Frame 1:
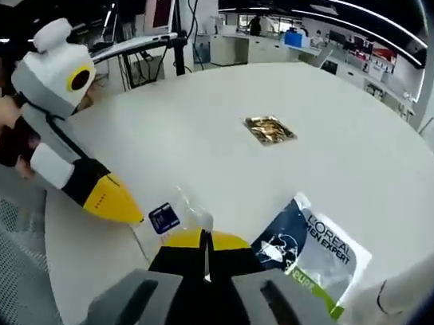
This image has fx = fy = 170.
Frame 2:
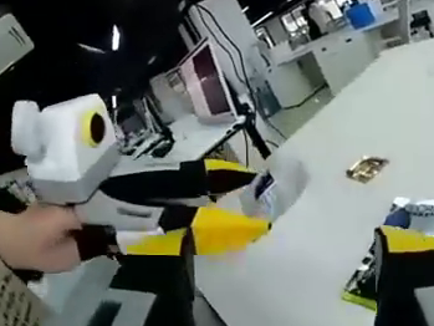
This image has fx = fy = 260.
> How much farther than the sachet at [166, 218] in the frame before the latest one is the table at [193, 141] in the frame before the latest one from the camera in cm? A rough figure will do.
8 centimeters
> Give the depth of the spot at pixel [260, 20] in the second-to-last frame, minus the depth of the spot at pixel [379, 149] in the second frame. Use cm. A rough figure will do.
248 centimeters
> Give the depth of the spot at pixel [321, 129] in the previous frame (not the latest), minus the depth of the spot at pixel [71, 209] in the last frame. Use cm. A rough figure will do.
7 centimeters
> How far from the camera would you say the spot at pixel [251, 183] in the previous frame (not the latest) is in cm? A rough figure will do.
17 centimeters
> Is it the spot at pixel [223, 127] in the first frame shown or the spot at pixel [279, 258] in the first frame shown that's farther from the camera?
the spot at pixel [223, 127] in the first frame shown
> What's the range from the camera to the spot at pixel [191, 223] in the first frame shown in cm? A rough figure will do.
14 centimeters
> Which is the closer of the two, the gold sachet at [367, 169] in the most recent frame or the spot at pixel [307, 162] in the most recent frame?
the gold sachet at [367, 169] in the most recent frame
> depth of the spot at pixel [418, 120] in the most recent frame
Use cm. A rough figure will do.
40 centimeters
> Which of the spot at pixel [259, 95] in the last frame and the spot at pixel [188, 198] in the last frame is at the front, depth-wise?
the spot at pixel [188, 198] in the last frame
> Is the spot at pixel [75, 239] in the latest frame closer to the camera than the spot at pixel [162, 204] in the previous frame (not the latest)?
no
